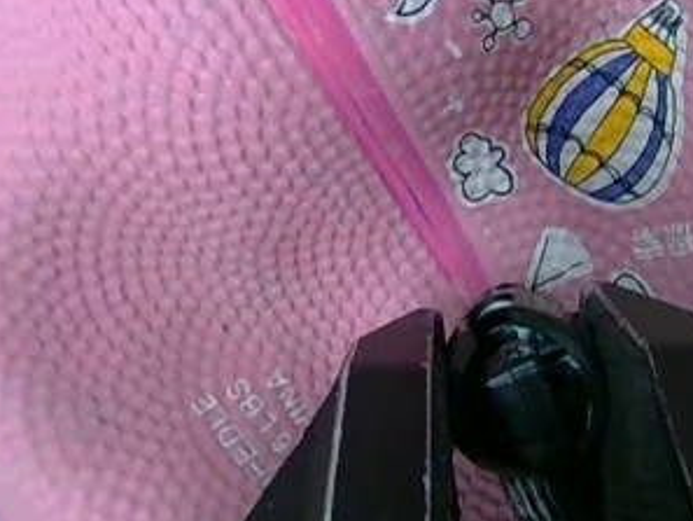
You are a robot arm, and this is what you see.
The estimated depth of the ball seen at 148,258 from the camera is 9.8 cm.
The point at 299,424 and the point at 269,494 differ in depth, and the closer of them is the point at 269,494.
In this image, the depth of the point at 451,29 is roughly 9.7 cm.
